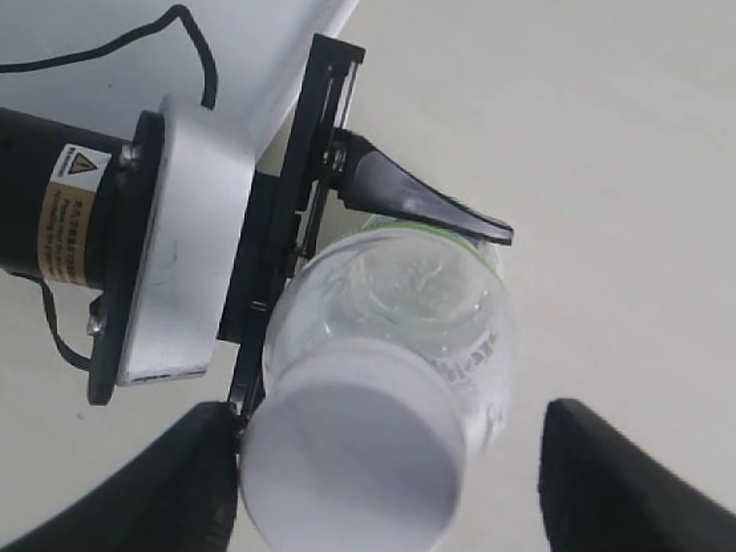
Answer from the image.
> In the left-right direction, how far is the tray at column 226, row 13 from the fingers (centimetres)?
Close to 8.2 centimetres left.
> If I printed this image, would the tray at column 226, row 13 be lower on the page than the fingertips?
No.
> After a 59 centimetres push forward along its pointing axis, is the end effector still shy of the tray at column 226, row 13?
No.
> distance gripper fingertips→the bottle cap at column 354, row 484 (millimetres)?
About 11 millimetres.
